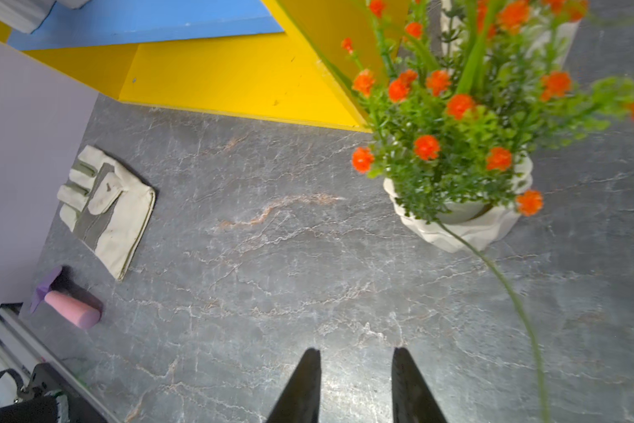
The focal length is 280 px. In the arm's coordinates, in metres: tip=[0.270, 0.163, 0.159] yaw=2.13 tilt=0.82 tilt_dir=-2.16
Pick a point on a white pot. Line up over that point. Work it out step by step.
White pot: pixel (485, 228)
Spot straight below the gripper: (427, 322)
Offset right in the image ≈ 0.048 m
Offset up in the image ≈ 0.054 m
Image right, in the arm's axes = (cos(yaw), sin(yaw)) = (cos(2.13), sin(2.13)) = (-0.531, 0.848)
Image up, in the arm's axes = (-sin(yaw), cos(yaw)) = (-0.848, -0.531)
Move = offset right * image right + offset up * image up = 0.048 * (-0.531, 0.848) + 0.054 * (-0.848, -0.531) = (-0.071, 0.012) m
New position = tip + move = (0.270, 0.163) + (-0.071, 0.012) = (0.199, 0.175) m
Distance to move = sqrt((-0.071)^2 + 0.012^2) = 0.072 m
Lined up to begin with (within 0.02 m)? 0.072 >= 0.02, so no
